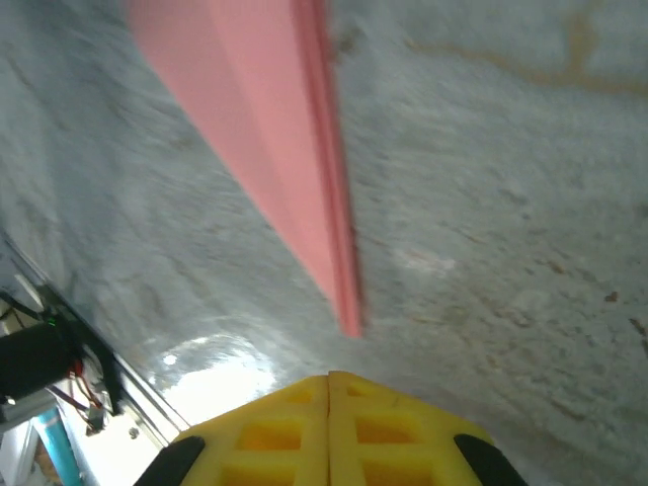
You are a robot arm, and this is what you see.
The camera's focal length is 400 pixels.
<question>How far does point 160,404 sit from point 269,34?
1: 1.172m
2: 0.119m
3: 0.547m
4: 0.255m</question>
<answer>4</answer>
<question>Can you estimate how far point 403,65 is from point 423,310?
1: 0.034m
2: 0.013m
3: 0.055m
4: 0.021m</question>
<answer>3</answer>
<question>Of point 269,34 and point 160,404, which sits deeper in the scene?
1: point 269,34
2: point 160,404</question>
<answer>2</answer>
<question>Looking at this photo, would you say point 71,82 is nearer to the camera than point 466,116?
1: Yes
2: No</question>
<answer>2</answer>
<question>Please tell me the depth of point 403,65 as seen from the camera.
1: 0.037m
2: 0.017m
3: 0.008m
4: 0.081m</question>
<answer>4</answer>
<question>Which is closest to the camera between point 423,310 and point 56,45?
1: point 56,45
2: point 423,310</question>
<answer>2</answer>
